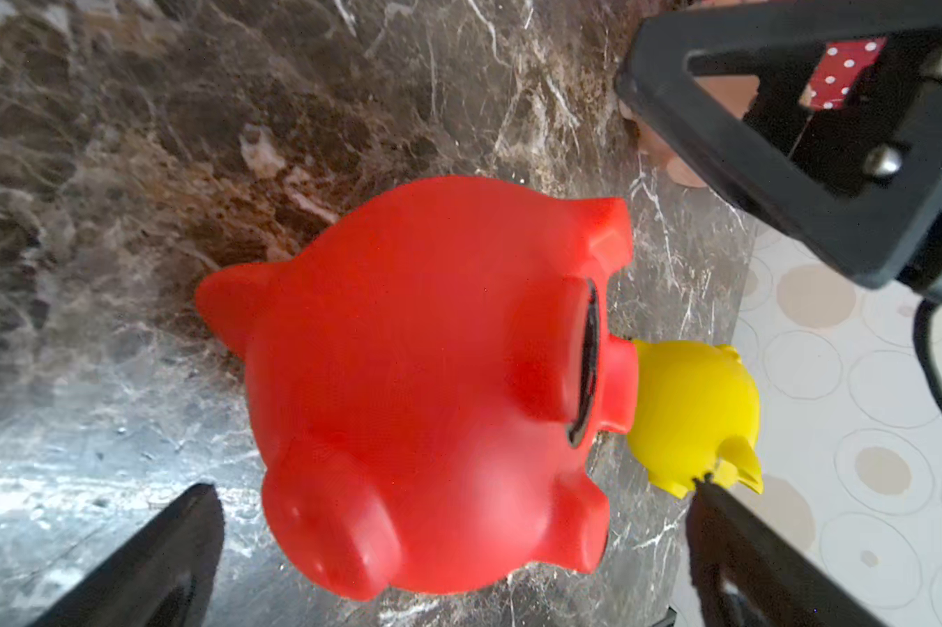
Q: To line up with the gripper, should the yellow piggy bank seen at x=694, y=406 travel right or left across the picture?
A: left
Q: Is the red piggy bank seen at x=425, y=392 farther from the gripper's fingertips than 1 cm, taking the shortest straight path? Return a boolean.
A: true
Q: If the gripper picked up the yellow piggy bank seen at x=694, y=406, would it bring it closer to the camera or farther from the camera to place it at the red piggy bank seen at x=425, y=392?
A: closer
